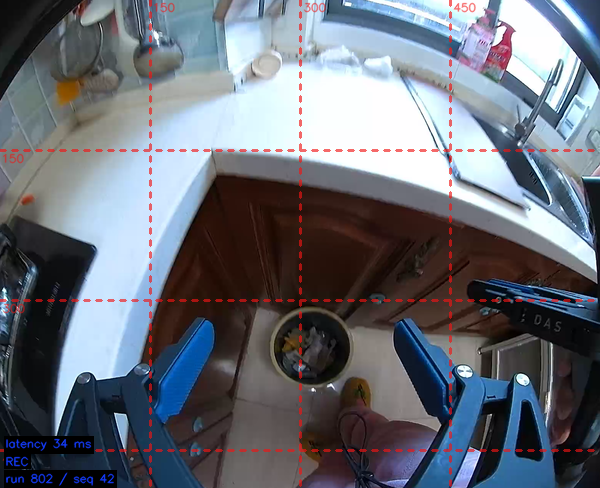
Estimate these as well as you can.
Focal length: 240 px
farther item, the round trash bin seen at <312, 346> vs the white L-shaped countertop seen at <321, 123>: round trash bin
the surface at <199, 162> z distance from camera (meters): 0.236
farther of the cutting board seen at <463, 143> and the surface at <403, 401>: surface at <403, 401>
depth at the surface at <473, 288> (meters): 0.148
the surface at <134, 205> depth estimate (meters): 0.200
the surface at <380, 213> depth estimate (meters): 0.303
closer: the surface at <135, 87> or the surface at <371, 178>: surface at <371, 178>
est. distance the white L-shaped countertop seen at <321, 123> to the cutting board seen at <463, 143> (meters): 0.238
